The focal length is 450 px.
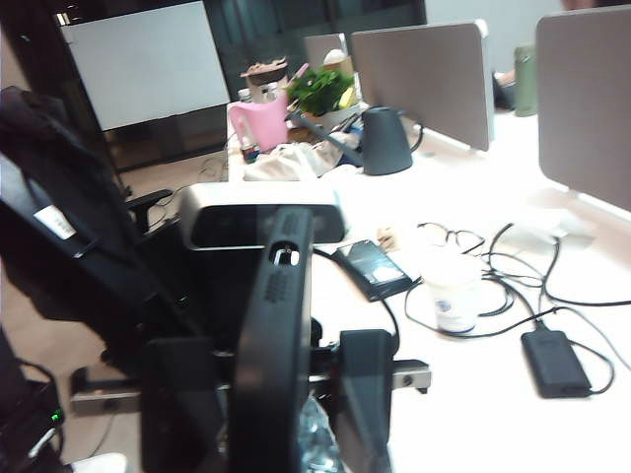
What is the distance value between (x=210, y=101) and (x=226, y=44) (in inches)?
22.31

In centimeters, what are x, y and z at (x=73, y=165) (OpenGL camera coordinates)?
(-77.1, 21.8, -140.2)

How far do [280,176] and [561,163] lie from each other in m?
0.738

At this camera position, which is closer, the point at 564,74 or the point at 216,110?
the point at 564,74

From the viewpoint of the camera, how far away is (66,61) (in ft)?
14.172

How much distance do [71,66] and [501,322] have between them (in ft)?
15.759

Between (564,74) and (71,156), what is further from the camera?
(71,156)

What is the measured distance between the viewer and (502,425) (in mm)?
465

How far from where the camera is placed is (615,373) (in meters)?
0.491

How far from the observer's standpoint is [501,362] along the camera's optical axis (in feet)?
1.788

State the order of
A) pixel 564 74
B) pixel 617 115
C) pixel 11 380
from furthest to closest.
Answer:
pixel 564 74 > pixel 617 115 > pixel 11 380

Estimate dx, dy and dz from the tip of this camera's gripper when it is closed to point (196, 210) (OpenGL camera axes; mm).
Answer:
(-42, 47, -89)

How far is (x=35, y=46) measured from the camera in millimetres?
4238

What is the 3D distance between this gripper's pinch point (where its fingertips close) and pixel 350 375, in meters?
0.098

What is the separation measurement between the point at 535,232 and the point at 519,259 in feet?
0.171

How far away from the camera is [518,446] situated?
17.31 inches

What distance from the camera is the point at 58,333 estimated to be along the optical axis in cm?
237.0

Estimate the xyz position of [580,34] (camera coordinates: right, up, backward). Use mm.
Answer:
(427, 330, -740)

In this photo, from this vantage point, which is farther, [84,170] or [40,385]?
[84,170]

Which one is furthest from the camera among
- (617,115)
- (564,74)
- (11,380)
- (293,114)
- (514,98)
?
(514,98)

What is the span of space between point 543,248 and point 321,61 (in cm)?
241.3

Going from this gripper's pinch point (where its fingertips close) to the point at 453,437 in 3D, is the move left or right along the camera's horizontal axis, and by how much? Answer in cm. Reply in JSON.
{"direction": "right", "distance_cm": 14.5}

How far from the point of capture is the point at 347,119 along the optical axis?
1.543 meters

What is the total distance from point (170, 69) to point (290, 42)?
1.210m

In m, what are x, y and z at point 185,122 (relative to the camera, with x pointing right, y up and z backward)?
(-1.440, 1.195, -4.779)

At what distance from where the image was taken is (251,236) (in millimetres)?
194

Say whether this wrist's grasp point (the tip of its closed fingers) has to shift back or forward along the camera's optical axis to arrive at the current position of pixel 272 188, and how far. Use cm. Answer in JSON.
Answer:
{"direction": "forward", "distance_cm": 10.2}
